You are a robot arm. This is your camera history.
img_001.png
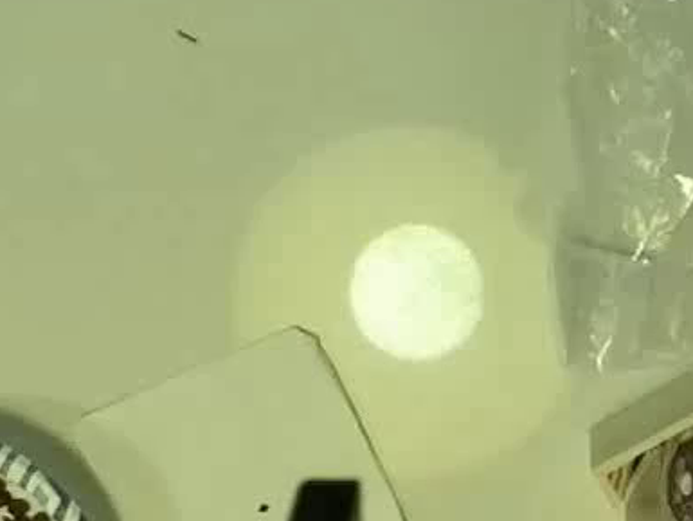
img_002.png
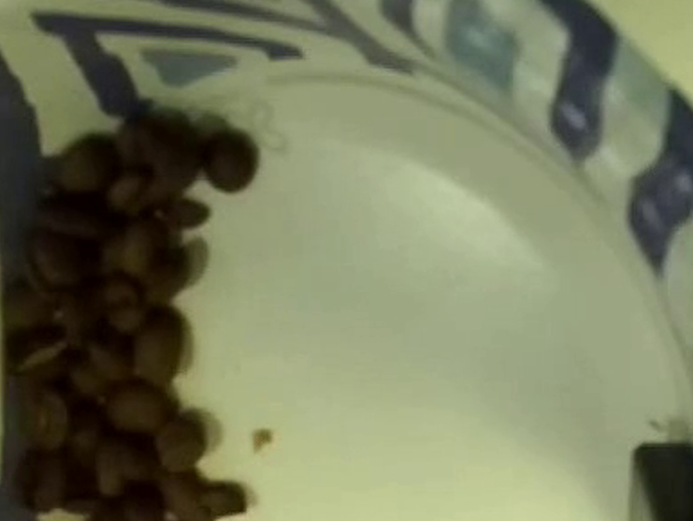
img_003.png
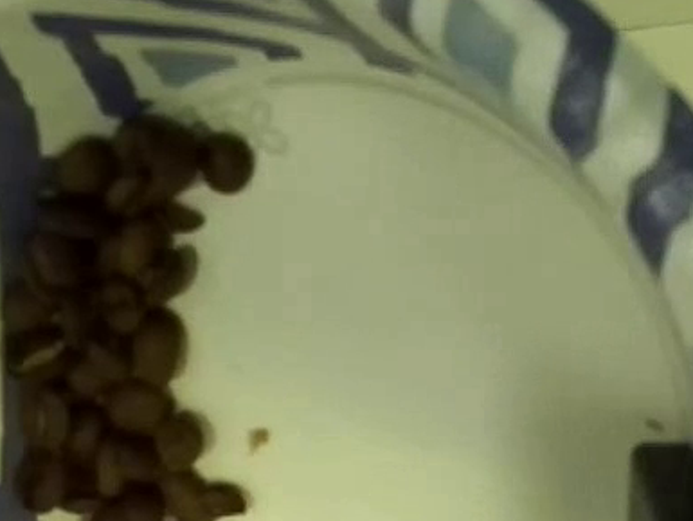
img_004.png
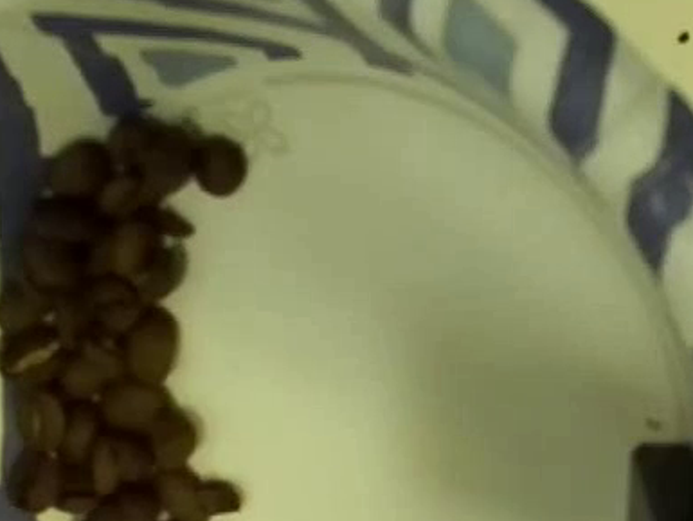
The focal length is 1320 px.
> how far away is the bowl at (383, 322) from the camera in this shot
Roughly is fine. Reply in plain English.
Looking through the camera, the bowl at (383, 322) is about 19 cm away.
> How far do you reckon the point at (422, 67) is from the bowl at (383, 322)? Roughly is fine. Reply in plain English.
Straight-line distance, the point at (422, 67) to the bowl at (383, 322): 5 cm.
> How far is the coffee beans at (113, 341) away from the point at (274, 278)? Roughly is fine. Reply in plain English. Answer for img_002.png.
The direct distance between the coffee beans at (113, 341) and the point at (274, 278) works out to 3 cm.
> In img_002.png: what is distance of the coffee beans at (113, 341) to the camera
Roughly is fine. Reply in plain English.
The distance from the camera to the coffee beans at (113, 341) is 20 cm.
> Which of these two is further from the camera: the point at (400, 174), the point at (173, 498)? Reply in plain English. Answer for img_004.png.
Measured from the camera, the farther of the point at (400, 174) and the point at (173, 498) is the point at (173, 498).
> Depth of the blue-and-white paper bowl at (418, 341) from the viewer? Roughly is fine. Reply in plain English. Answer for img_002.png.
From the lens, the blue-and-white paper bowl at (418, 341) is about 19 cm away.
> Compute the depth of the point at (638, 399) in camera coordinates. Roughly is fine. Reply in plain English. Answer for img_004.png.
The camera's distance to the point at (638, 399) comes out to 17 cm.
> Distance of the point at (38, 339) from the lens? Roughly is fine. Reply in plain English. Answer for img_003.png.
The z-distance from the camera to the point at (38, 339) is 20 cm.
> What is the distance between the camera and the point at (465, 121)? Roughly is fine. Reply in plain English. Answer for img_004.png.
The point at (465, 121) appears at a camera distance of 17 cm.
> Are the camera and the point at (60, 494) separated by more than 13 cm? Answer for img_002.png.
yes
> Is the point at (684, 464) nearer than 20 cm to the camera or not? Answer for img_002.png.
yes
